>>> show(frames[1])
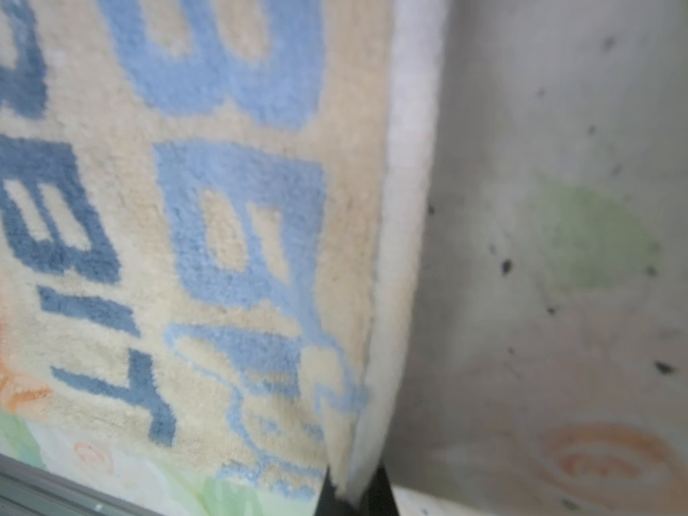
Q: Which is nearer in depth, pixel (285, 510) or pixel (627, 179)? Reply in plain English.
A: pixel (627, 179)
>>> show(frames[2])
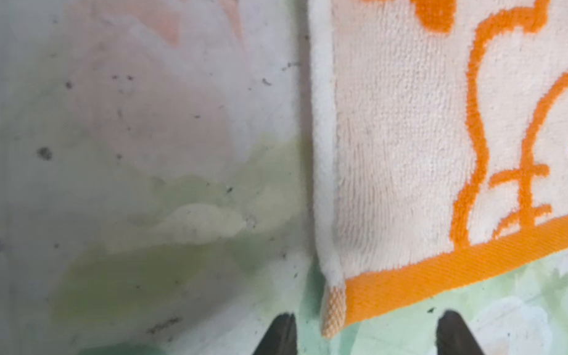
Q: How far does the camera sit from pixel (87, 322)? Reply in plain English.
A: 107 millimetres.
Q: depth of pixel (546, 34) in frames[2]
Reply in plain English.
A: I'd estimate 123 millimetres.
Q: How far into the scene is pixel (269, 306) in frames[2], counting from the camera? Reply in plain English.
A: Its depth is about 122 millimetres.
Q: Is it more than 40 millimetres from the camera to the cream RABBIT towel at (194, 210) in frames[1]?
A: yes
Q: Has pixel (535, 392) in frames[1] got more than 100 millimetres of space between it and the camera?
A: no
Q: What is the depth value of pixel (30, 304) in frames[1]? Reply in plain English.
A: It's 115 millimetres away.
